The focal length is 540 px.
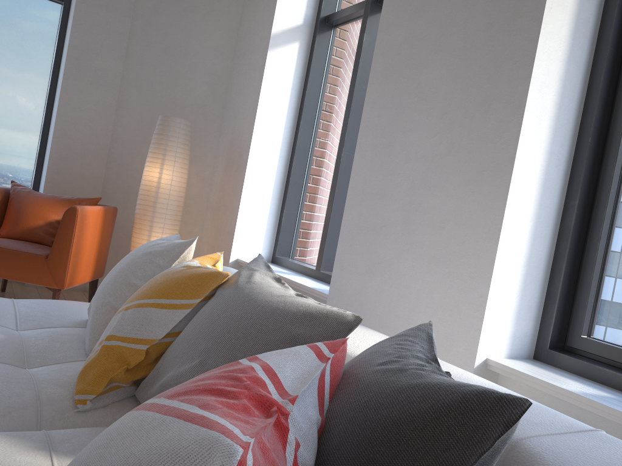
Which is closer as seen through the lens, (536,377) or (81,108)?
(536,377)

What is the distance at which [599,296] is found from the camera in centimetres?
210

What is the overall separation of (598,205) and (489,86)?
632mm

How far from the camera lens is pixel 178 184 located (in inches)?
160

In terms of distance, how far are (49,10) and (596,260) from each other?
477 cm

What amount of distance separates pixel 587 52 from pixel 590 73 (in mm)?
80

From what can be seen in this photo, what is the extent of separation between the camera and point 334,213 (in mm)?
3537

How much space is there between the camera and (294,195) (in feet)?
13.4

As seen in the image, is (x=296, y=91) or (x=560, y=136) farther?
(x=296, y=91)

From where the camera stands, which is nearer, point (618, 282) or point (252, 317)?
point (252, 317)

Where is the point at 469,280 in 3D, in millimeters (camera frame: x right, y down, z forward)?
(606, 180, 2061)

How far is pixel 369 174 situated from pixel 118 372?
1644mm

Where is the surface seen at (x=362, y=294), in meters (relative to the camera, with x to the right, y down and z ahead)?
(0.25, 0.30, 2.59)

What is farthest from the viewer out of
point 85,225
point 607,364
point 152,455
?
point 85,225

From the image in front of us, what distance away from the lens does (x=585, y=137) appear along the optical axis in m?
2.11

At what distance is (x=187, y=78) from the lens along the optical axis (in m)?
4.52

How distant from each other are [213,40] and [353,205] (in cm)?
247

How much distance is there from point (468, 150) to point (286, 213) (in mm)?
2083

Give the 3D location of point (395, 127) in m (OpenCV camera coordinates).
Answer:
(0.40, -0.50, 2.56)

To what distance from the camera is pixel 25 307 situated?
7.15ft

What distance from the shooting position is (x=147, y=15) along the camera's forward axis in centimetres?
461

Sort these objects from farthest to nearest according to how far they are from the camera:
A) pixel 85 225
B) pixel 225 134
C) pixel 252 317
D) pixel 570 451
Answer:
pixel 225 134, pixel 85 225, pixel 252 317, pixel 570 451

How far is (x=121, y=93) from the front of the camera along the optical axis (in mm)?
4654
